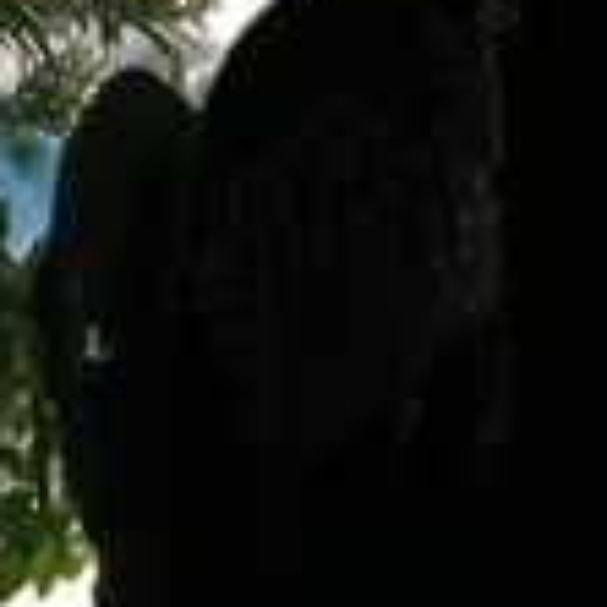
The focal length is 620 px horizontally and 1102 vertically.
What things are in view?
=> Large dark rounded shapes, green foliage and a patch of blue.
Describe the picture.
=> Large, nearly black rounded shapes fill most of the view, with green foliage, a blue patch and bright background showing along the left side.
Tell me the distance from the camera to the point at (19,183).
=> About 24.9 cm.
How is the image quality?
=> Very dark and blurry
